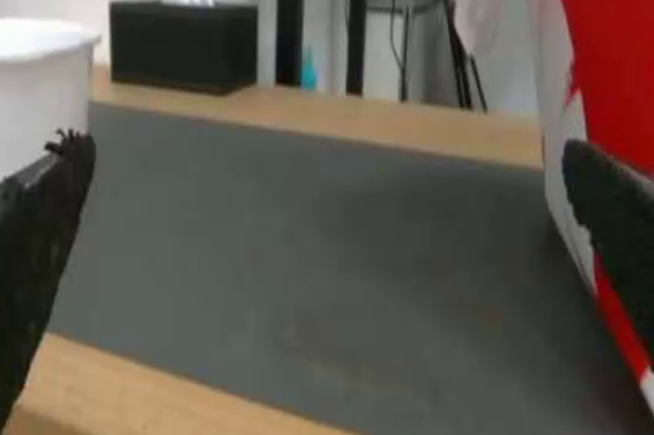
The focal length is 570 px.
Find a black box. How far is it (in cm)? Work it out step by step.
Location: (181, 46)
Edge pixels: (111, 42), (257, 51)
Size in pixels = √((257 - 111)² + (51 - 42)²) = 146 px
True size ≈ 22.7 cm
Depth = focal length × true size / size in pixels = 570 × 22.7 / 146 = 88.6 cm
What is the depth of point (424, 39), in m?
2.448
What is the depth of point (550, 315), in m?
0.343
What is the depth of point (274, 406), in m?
0.271
